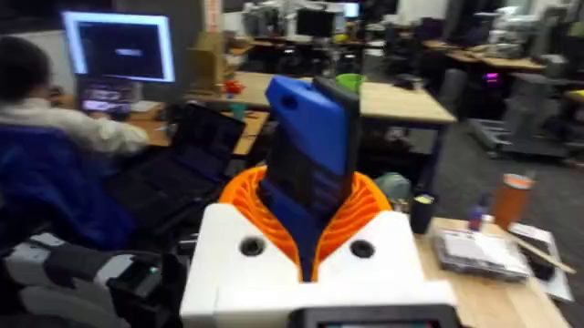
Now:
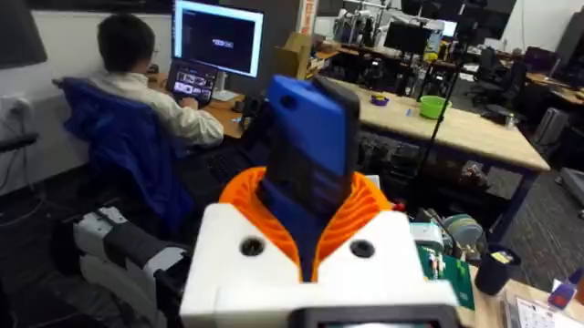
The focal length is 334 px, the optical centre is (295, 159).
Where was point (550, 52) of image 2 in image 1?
[441, 19]
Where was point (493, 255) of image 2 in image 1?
[417, 199]
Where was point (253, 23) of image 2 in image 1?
[155, 27]
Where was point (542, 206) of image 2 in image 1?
[457, 155]
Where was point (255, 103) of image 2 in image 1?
[176, 108]
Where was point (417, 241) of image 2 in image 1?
hidden
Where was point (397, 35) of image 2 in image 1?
[305, 22]
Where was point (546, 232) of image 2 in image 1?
[464, 177]
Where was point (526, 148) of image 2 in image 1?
[437, 107]
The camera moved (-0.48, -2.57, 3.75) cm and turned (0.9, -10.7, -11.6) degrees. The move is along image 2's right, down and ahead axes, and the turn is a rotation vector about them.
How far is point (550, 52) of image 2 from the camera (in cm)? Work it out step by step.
Match in image 1: (441, 19)
Lens distortion: small
Without the rotation = (441, 19) rotated by (-0.9, 10.7, 11.6) degrees = (550, 52)
Parallax in x = 550 - 550 = 0 px, too small to triangulate
Depth by eye: about 598.4 cm
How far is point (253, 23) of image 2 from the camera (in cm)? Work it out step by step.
Match in image 1: (155, 27)
Lens distortion: small
Without the rotation = (155, 27) rotated by (-0.9, 10.7, 11.6) degrees = (251, 22)
Parallax in x = 251 - 253 = -2 px, too small to triangulate
Depth by eye: about 187.3 cm
